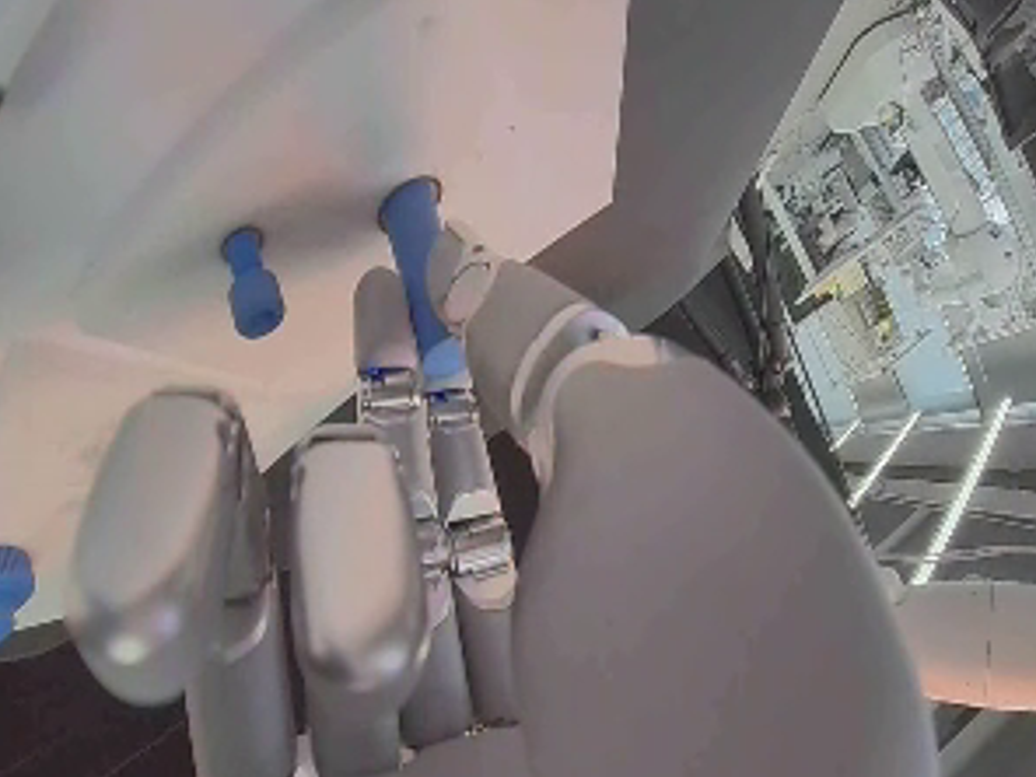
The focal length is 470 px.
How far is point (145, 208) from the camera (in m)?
0.074
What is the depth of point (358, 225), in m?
0.131
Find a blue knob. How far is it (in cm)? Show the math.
Pixel: (257, 306)
Opposite edges: (242, 228), (263, 335)
Size in the image = sqrt((263 - 242)^2 + (335 - 228)^2) = 109 px
Real size ≈ 2.3 cm
Distance = focal length * real size / size in the image = 470 * 2.3 / 109 = 9.9 cm
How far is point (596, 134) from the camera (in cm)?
17.5
